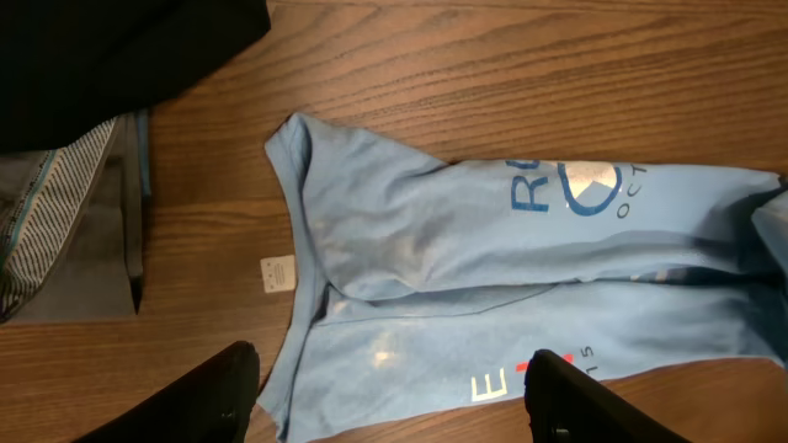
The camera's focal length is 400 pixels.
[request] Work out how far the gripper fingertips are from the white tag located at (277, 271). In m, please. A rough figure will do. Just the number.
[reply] 0.21
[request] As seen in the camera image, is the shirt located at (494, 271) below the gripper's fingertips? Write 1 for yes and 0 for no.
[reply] 0
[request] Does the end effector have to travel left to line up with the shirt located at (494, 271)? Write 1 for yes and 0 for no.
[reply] 0
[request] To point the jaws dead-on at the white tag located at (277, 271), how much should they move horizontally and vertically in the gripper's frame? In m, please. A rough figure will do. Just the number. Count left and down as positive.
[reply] 0.09, 0.09
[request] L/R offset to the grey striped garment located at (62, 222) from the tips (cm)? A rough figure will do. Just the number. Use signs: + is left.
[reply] 17
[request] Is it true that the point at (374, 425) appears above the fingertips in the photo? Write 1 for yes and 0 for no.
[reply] 0
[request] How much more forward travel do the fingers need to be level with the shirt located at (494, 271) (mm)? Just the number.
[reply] 197
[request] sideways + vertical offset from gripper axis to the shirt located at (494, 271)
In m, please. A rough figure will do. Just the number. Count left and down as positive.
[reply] -0.08, 0.10
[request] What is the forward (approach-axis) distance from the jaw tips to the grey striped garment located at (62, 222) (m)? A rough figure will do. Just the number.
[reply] 0.11
